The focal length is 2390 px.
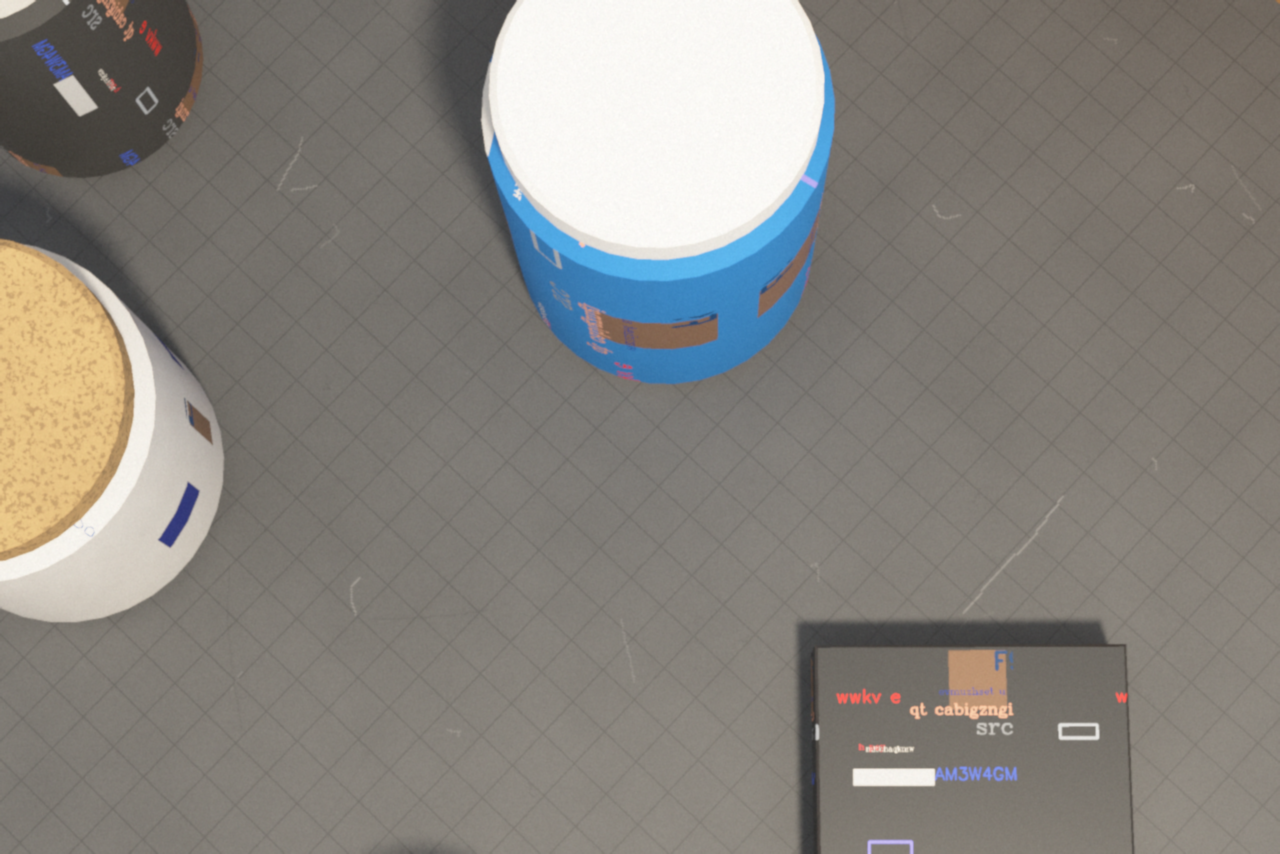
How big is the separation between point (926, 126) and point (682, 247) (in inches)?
6.93

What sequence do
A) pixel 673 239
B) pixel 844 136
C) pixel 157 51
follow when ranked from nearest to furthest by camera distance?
pixel 673 239 < pixel 157 51 < pixel 844 136

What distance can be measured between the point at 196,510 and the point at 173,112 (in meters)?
0.121

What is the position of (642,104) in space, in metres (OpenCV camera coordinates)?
(0.001, -0.076, 0.566)

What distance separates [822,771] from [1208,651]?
120mm

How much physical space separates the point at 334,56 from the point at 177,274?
0.082 meters

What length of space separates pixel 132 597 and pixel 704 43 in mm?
239

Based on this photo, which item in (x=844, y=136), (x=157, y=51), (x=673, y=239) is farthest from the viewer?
(x=844, y=136)

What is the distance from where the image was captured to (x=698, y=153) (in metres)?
0.564

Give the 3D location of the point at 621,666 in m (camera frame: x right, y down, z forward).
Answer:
(-0.005, 0.069, 0.687)

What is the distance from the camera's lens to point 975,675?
65.7cm

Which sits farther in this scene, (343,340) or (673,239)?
(343,340)

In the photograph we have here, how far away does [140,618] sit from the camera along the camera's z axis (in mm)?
693

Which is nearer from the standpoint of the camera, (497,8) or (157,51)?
(157,51)

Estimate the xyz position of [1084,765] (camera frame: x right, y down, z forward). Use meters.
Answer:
(0.121, 0.092, 0.652)

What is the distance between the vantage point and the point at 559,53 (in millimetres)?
569

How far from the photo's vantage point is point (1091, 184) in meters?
0.710

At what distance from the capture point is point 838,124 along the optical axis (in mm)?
716

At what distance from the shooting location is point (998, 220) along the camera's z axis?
70.9 cm

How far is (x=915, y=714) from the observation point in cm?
65.6

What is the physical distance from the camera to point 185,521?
2.180ft

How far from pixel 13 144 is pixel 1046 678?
0.330 meters
